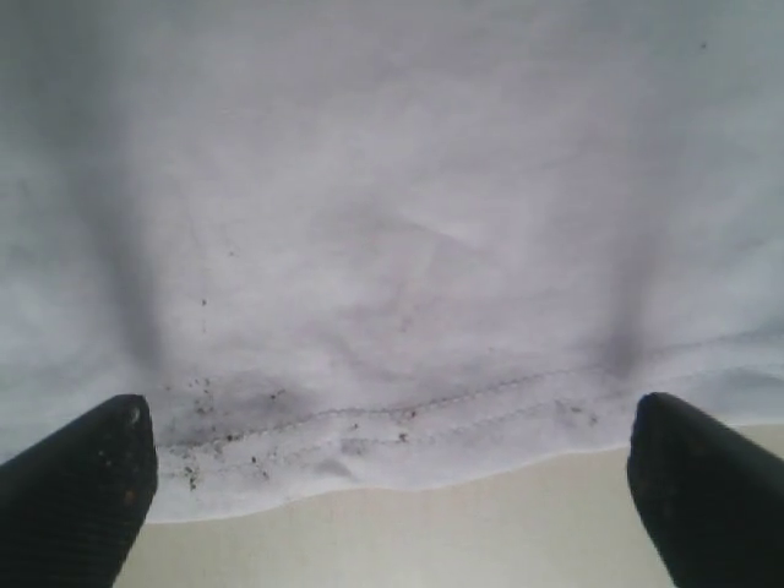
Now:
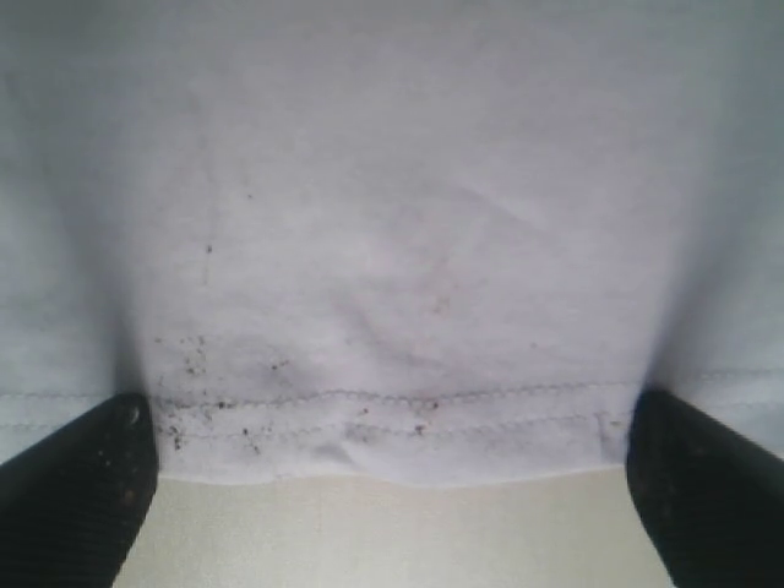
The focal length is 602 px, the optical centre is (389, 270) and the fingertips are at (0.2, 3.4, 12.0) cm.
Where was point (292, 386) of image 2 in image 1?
[290, 411]
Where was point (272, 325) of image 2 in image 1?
[266, 359]
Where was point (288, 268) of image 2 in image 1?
[272, 309]
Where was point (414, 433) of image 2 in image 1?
[399, 441]
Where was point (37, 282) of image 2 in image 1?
[59, 349]
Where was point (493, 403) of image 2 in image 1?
[464, 405]
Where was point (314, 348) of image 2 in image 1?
[304, 375]
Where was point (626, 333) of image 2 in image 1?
[571, 327]
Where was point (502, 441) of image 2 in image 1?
[478, 438]
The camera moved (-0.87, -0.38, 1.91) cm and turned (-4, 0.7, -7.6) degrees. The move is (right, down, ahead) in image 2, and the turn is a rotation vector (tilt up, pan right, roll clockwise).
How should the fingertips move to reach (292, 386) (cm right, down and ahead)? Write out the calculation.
In image 1: (290, 411)
Lens distortion: small
Without the rotation = (290, 411) rotated by (4, -0.7, 7.6) degrees = (269, 353)
Parallax in y = 353 - 386 = -33 px
Pixels from centre = 353 - 270 = 83 px
Depth = (focal length · move down - pixels from centre · move ahead) / parallax = (602 · (-0.38) - 83 · 1.91) / (-33) = (-228.76 - 158.53) / (-33) = -387.29 / (-33) = 11.7 cm
Right of the camera = (x - centre x) · depth / focal length = (292 - 389) · 11.7 / 602 = -1.9 cm
Down from the camera = (y - centre y) · depth / focal length = (386 - 270) · 11.7 / 602 = 2.3 cm
Offset = (right, down, depth) - fingertips = (-1.9, 2.3, 11.7) - (0.2, 3.4, 12.0) = (-2.1, -1.1, -0.3) cm
Would closing now pinch that exact spot? maybe
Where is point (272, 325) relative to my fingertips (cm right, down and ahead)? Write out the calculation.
In image 1: (266, 359)
Lens distortion: small
Without the rotation = (266, 359) rotated by (4, -0.7, 7.6) degrees = (251, 299)
Parallax in y = 299 - 325 = -26 px
Pixels from centre = 299 - 270 = 29 px
Depth = (focal length · move down - pixels from centre · move ahead) / parallax = (602 · (-0.38) - 29 · 1.91) / (-26) = (-228.76 - 55.39) / (-26) = -284.15 / (-26) = 10.9 cm
Right of the camera = (x - centre x) · depth / focal length = (272 - 389) · 10.9 / 602 = -2.1 cm
Down from the camera = (y - centre y) · depth / focal length = (325 - 270) · 10.9 / 602 = 1.0 cm
Offset = (right, down, depth) - fingertips = (-2.1, 1.0, 10.9) - (0.2, 3.4, 12.0) = (-2.3, -2.4, -1.1) cm
Would closing now pinch that exact spot? no
